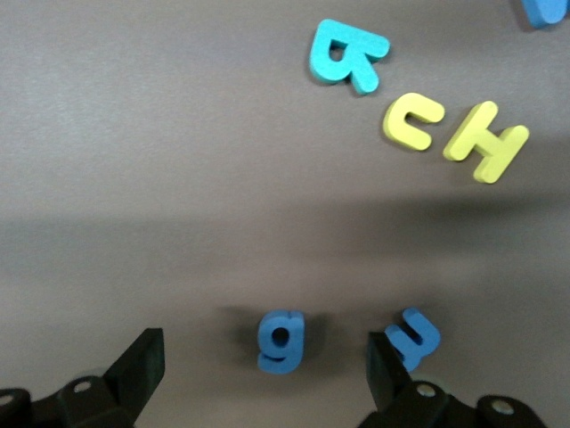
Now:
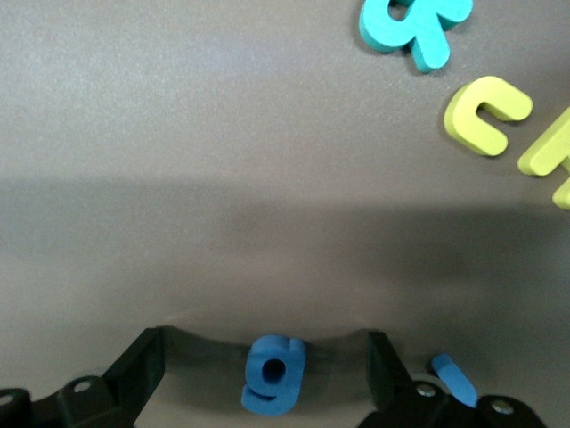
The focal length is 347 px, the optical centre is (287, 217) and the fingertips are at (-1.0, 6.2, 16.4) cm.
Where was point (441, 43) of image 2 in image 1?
[371, 73]
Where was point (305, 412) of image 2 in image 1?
[310, 369]
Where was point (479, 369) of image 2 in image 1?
[440, 315]
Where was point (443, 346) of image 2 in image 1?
[410, 301]
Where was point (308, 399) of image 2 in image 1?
[310, 357]
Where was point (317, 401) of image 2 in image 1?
[318, 358]
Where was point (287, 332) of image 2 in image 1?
[287, 304]
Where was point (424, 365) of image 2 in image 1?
[397, 318]
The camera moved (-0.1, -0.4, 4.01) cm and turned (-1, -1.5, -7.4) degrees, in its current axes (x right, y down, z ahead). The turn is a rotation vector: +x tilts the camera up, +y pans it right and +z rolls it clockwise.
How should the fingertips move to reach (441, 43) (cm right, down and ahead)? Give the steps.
Same point in image 1: (371, 73)
Lens distortion: small
With the camera's turn undone = (371, 73) rotated by (1, 1.5, 7.4) degrees = (400, 78)
Shift in x = 400 − 441 = -41 px
Pixels from centre = 400 − 287 = 113 px
Depth = (focal length × move right − pixels from centre × move ahead) ÷ shift = (347 × (-0.1) − 113 × 4.01) ÷ (-41) = (-34.7 − 453.13) ÷ (-41) = -487.83 ÷ (-41) = 11.9 cm
Right of the camera = (x − centre x) × depth ÷ focal length = (441 − 287) × 11.9 ÷ 347 = 5.3 cm
Down from the camera = (y − centre y) × depth ÷ focal length = (43 − 217) × 11.9 ÷ 347 = -6.0 cm
From the fingertips = (right, down, depth) − fingertips = (5.3, -6.0, 11.9) − (-1.0, 6.2, 16.4) = (6.3, -12.2, -4.5) cm
Between the fingers? no
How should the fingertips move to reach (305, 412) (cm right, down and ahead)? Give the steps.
Same point in image 1: (310, 369)
Lens distortion: small
With the camera's turn undone = (310, 369) rotated by (1, 1.5, 7.4) degrees = (300, 364)
Shift in y = 364 − 412 = -48 px
Pixels from centre = 364 − 217 = 147 px
Depth = (focal length × move down − pixels from centre × move ahead) ÷ shift = (347 × (-0.4) − 147 × 4.01) ÷ (-48) = (-138.8 − 589.47) ÷ (-48) = -728.27 ÷ (-48) = 15.2 cm
Right of the camera = (x − centre x) × depth ÷ focal length = (305 − 287) × 15.2 ÷ 347 = 0.8 cm
Down from the camera = (y − centre y) × depth ÷ focal length = (412 − 217) × 15.2 ÷ 347 = 8.5 cm
From the fingertips = (right, down, depth) − fingertips = (0.8, 8.5, 15.2) − (-1.0, 6.2, 16.4) = (1.8, 2.3, -1.2) cm
Between the fingers? no
